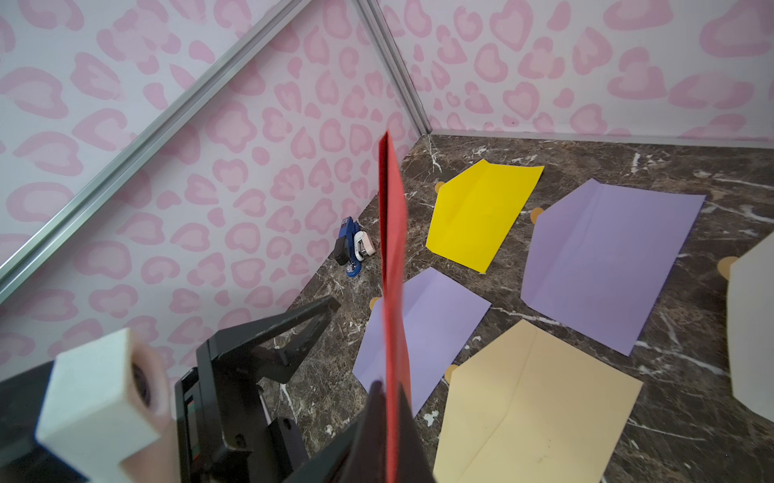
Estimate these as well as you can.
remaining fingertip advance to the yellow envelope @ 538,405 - 14.2 cm
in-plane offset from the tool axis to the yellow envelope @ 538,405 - 17.9 cm right and 21.2 cm down
